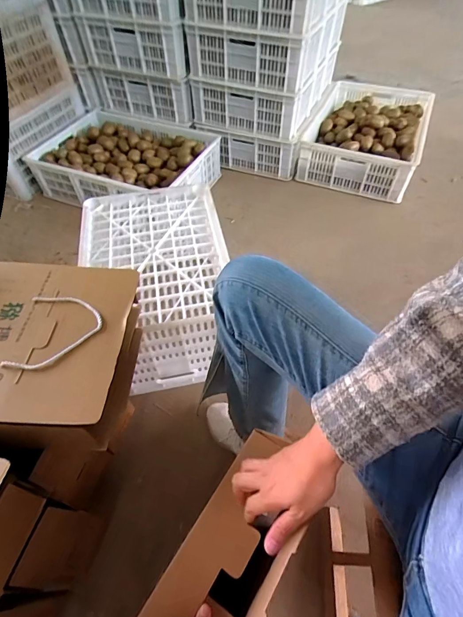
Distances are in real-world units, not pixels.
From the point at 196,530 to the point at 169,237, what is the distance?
0.627 meters

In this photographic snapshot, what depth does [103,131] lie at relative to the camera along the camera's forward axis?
1.421 m

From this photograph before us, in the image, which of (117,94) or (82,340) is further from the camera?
(117,94)

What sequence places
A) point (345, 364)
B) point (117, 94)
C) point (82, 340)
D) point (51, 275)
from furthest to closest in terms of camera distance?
point (117, 94)
point (51, 275)
point (82, 340)
point (345, 364)

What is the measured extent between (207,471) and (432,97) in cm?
153.8

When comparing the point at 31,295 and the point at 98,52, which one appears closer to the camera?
the point at 31,295

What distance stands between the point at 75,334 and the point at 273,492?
1.183 ft

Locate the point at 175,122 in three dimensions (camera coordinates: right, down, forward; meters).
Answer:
(-0.217, -0.720, 1.347)

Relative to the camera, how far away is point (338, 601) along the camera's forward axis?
666 millimetres

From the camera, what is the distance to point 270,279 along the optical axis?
18.21 inches

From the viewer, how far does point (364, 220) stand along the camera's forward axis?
125.1cm

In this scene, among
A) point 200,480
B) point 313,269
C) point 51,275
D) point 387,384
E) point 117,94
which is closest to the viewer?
point 387,384

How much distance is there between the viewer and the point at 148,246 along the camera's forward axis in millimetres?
853

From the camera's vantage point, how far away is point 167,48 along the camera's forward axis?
114.8cm

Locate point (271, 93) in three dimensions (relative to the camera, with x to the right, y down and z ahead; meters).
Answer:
(0.130, -0.697, 1.129)

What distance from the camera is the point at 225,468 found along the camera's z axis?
82.4 cm

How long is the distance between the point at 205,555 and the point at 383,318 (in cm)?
84.1

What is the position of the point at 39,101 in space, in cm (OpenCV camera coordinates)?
(-72.1, -77.7, 130.5)

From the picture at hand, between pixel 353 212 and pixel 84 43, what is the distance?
1.154m

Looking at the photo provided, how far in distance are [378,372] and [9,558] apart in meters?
0.509

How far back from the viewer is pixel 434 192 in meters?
1.302

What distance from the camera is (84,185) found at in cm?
124.1

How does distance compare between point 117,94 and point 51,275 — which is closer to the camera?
point 51,275
